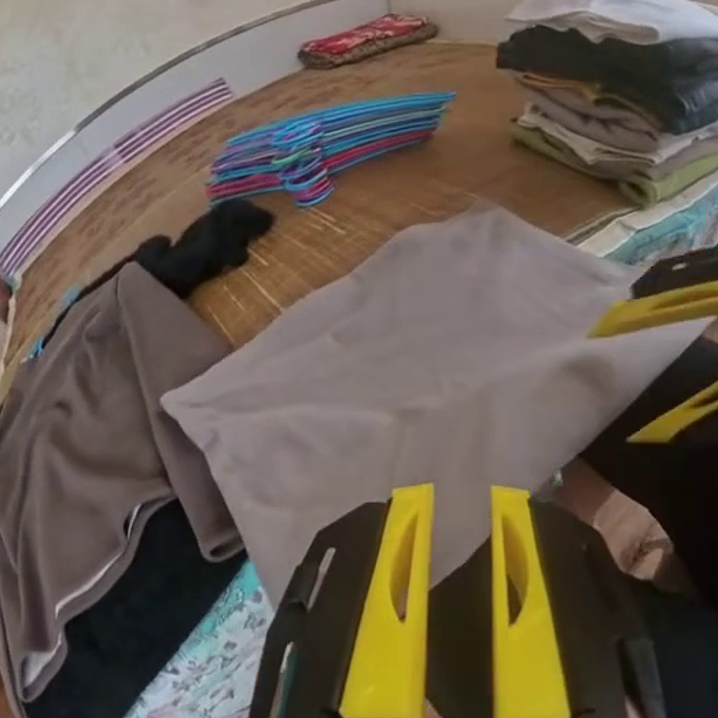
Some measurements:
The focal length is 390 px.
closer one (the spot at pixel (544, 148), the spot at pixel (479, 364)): spot at pixel (479, 364)
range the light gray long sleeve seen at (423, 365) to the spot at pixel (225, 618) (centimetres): 36.4
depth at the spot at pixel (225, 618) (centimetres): 37.6
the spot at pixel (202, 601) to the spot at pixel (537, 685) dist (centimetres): 42.0
